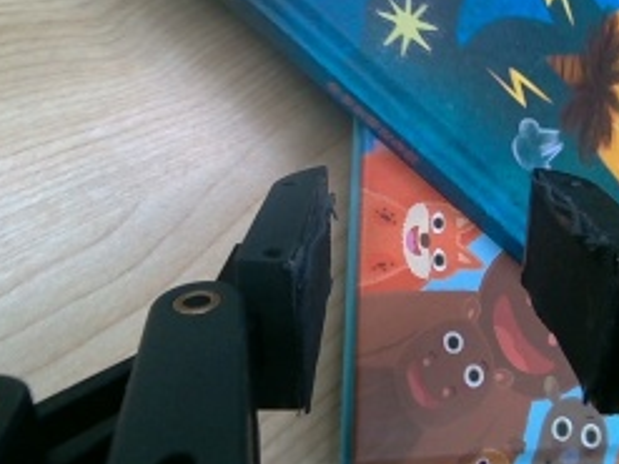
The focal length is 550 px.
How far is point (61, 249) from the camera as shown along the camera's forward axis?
13.5cm

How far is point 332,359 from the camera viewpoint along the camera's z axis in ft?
0.479

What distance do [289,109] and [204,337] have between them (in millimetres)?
99

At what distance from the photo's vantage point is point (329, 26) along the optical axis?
13.0cm

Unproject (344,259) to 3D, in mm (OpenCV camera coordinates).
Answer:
(10, 8, 151)

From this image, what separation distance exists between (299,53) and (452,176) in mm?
48

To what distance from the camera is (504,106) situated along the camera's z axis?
5.47 inches

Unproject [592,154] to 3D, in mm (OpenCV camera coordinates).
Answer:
(80, -22, 144)

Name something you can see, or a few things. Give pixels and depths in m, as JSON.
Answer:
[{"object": "orange animal book", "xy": [434, 344], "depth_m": 0.131}]

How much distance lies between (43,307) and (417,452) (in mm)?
92

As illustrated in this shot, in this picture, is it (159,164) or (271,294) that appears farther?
(159,164)

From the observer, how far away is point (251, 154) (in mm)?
150

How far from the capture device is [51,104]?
0.140m

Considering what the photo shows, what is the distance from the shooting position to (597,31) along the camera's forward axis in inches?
6.00

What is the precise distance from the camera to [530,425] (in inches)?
5.27

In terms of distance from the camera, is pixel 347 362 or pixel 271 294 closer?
pixel 271 294

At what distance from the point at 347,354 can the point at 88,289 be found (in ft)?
0.205
